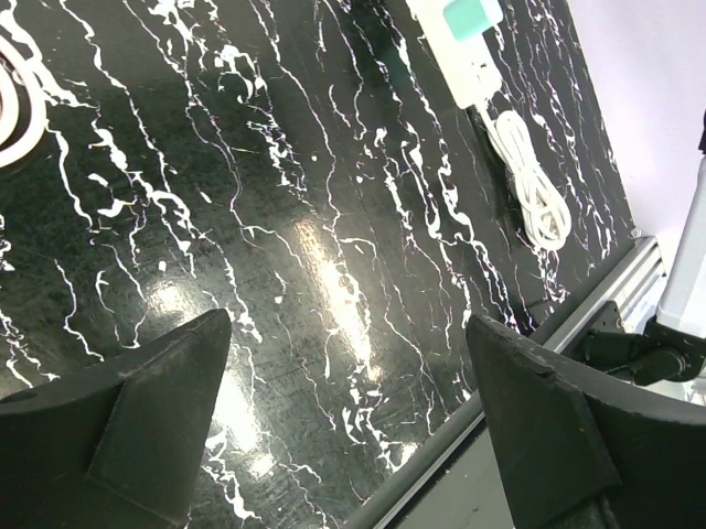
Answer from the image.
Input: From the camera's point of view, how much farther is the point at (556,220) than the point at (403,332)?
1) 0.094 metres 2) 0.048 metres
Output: 1)
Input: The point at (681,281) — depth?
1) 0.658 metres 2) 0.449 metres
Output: 2)
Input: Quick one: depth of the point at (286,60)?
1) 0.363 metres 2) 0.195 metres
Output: 1)
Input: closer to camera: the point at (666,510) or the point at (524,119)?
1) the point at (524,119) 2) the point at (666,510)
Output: 2)
